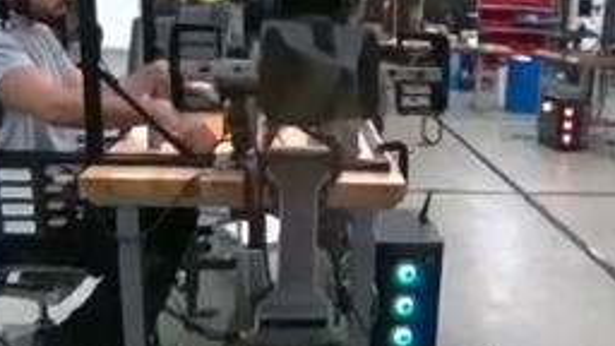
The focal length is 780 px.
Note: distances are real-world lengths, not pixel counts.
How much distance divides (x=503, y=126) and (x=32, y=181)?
16.512 feet

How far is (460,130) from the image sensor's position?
263.62 inches

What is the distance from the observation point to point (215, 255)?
311.6 cm

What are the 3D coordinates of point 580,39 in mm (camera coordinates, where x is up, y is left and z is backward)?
(1014, -2048, -5708)

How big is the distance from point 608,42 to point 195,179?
461.9cm

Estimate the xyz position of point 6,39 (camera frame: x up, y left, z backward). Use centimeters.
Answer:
(33.1, 74.8, -221.1)

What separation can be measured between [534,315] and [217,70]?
9.712ft

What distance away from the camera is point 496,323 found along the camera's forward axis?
314.8 centimetres

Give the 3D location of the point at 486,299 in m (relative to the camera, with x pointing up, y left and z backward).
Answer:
(-0.565, -0.806, -3.412)

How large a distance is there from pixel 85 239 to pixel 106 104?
359mm

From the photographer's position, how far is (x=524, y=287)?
3533 mm

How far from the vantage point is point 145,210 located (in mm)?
2044

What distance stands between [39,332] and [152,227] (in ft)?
1.209

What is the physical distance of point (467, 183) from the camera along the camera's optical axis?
5397 millimetres

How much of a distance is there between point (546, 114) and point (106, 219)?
190.34 inches

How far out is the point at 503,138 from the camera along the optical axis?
662.7 centimetres

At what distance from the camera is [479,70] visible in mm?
6022

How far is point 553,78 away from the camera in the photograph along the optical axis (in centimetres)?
612.6
